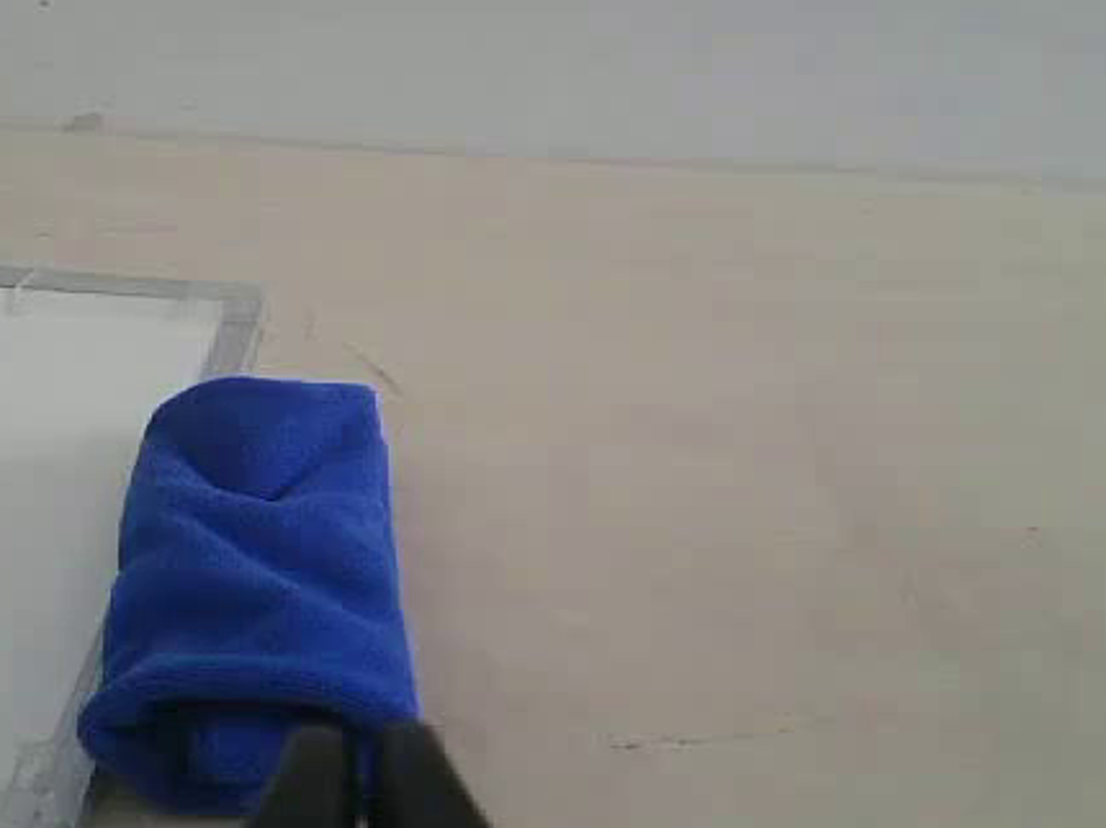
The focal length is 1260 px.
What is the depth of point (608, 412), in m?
0.475
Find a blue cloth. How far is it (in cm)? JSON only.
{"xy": [258, 585], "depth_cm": 33.3}
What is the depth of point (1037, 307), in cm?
54.4
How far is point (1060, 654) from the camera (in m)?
0.378
